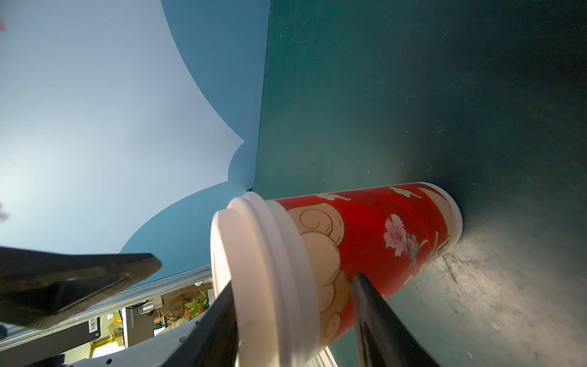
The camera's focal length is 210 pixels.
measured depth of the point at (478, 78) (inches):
5.8
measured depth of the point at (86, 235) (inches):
20.8
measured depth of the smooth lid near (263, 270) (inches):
3.0
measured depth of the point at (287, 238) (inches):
3.3
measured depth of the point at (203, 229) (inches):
26.8
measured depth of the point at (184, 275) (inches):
29.2
